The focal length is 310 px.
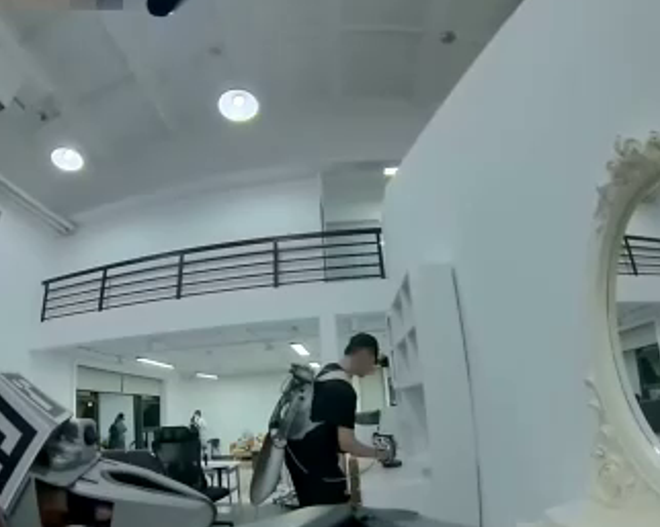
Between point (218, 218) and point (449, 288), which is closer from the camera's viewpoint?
point (449, 288)

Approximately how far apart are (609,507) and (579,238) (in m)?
0.670

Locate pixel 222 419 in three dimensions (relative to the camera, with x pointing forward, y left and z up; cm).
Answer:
(548.0, 222.4, -299.9)

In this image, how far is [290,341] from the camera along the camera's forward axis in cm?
495.1

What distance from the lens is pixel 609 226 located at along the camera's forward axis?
0.546 meters

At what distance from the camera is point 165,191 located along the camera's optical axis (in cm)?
520.4

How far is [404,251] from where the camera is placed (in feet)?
9.347

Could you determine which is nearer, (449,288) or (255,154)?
(449,288)

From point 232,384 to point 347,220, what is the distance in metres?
3.890

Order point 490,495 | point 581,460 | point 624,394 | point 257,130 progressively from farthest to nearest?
1. point 257,130
2. point 490,495
3. point 581,460
4. point 624,394

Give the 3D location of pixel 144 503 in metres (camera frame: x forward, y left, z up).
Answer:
(0.148, 0.129, -0.149)

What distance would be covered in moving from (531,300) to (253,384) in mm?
5793

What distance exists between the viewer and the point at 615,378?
49.7cm

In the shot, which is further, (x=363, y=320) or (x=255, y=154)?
(x=255, y=154)

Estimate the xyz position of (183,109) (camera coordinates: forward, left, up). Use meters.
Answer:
(4.510, 2.171, 2.392)

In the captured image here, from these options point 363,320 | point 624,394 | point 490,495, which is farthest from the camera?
point 363,320

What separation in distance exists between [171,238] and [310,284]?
255.4cm

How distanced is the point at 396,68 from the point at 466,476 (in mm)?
4887

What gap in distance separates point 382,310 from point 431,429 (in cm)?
265.1

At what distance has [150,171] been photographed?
16.776ft

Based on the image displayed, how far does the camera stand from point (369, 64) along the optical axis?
4.202m

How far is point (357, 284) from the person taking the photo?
415.4 centimetres

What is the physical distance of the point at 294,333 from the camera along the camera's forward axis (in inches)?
178.75
